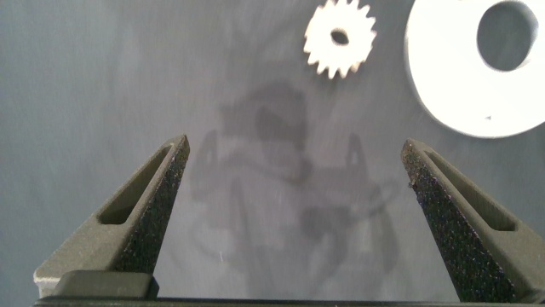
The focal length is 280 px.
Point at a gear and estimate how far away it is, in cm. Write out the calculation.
Pixel: (337, 17)
Edge pixels: (309, 22), (368, 52)
Apparent span = √((368 − 309)² + (52 − 22)²) = 66 px
Real span ≈ 4.2 cm
Distance from the camera = focal length × real span ÷ apparent span = 280 × 4.2 ÷ 66 = 17.8 cm
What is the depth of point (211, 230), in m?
0.214
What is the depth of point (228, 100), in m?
0.195
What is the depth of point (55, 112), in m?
0.191
